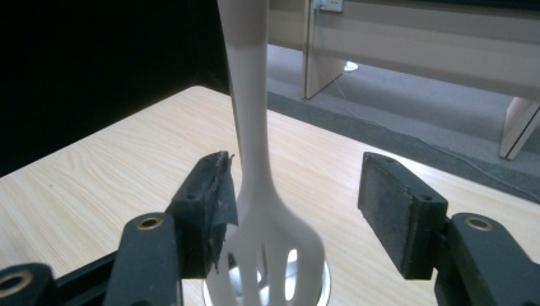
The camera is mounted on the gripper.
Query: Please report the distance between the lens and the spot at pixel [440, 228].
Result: 0.072 metres
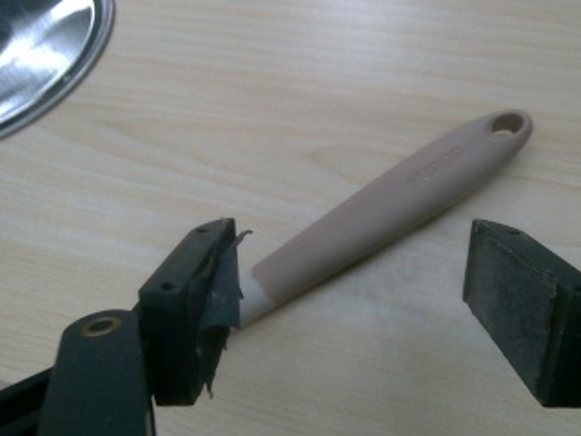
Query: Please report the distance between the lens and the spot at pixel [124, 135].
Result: 0.185 metres
